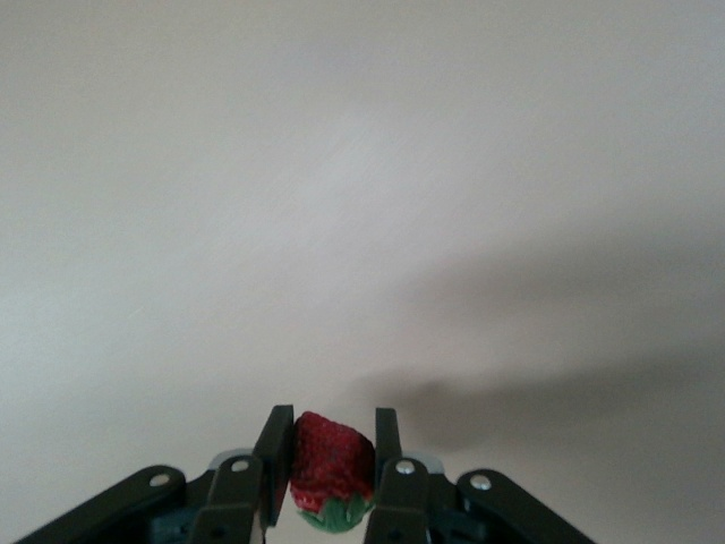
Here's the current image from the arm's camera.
Query: Q: distance between the spot at pixel (223, 506) and the strawberry near (331, 469)? Roughly is fine.
Result: 5 centimetres
Query: Depth estimate for the spot at pixel (223, 506), please. Roughly is fine.
Result: 10 centimetres or so.
Query: which one is more distant the strawberry near (331, 469) or the spot at pixel (41, 346)
Result: Looks like the spot at pixel (41, 346).
Query: I want to know how far the spot at pixel (653, 192) is from the spot at pixel (41, 346). Roughly is fine.
Result: I get 33 centimetres.
Query: which one is more distant the spot at pixel (436, 430) or the spot at pixel (600, 218)
Result: The spot at pixel (436, 430) is further away.
